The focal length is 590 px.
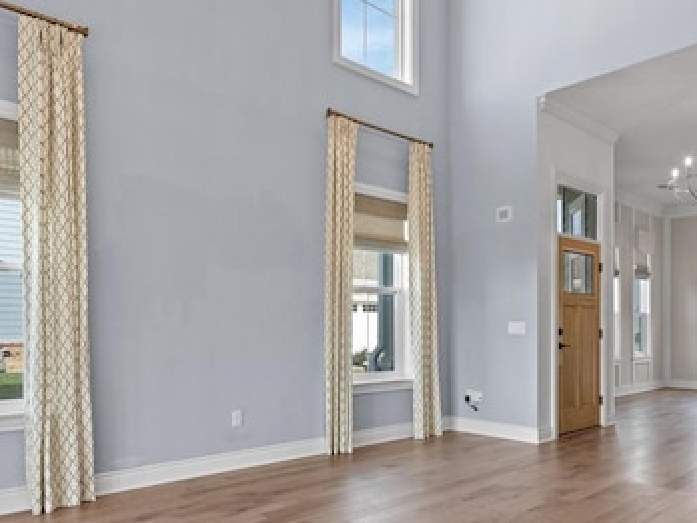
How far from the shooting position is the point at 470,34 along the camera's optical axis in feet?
21.6

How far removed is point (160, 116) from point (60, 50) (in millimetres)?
706

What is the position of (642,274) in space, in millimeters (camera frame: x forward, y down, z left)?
(10046, 220, -5352)

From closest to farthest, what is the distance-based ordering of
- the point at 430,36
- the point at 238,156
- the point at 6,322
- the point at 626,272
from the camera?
the point at 6,322 → the point at 238,156 → the point at 430,36 → the point at 626,272

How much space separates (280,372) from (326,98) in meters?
2.53

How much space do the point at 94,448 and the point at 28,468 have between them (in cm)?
40

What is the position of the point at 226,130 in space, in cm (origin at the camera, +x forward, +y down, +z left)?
(508, -102, 93)

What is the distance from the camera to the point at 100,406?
4315 mm

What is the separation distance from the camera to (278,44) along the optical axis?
5.46 m

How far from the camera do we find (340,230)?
549 cm

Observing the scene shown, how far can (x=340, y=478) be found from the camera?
4.40 meters

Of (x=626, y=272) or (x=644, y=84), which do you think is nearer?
(x=644, y=84)

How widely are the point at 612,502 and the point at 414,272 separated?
3.10 metres

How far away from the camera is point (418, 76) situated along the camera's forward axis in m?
6.43

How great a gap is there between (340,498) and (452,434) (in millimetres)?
2465

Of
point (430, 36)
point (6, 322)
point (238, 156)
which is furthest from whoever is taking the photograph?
point (430, 36)

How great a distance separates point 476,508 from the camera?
3501 millimetres

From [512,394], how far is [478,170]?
241cm

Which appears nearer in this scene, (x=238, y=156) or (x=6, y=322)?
(x=6, y=322)

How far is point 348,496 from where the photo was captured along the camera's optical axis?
391 centimetres

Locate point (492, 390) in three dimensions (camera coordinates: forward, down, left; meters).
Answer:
(5.91, 1.35, -1.51)

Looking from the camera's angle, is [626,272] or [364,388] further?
[626,272]

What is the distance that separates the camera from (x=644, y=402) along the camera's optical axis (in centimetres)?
837
